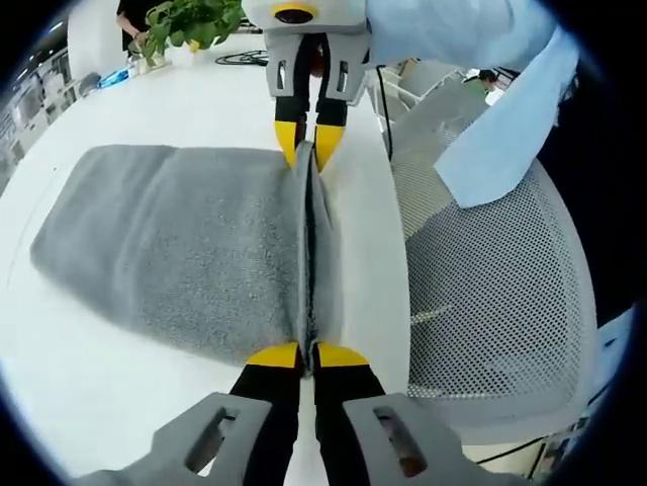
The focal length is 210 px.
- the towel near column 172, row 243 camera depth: 134 mm
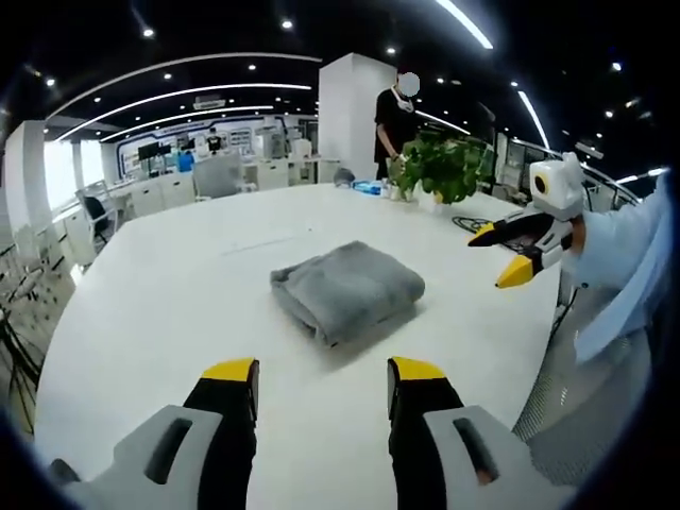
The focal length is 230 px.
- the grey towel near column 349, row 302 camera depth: 272 mm
